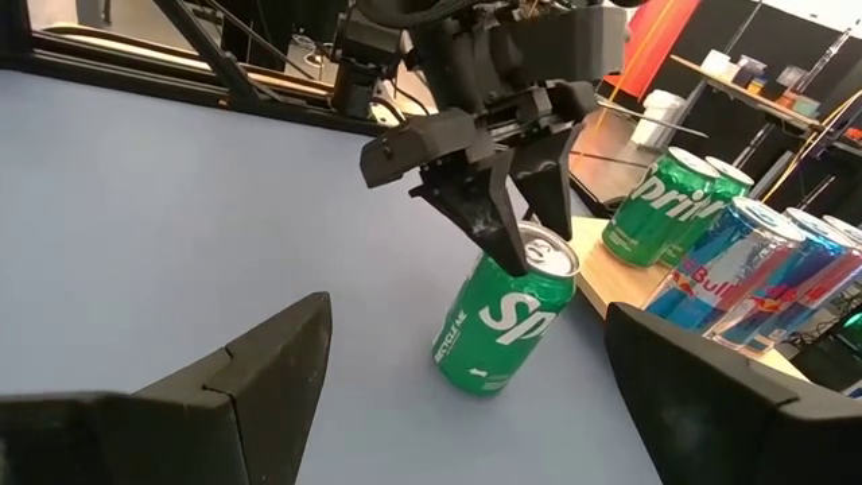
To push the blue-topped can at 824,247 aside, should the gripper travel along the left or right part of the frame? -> right
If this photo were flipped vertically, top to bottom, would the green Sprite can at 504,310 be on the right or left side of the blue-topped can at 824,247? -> left
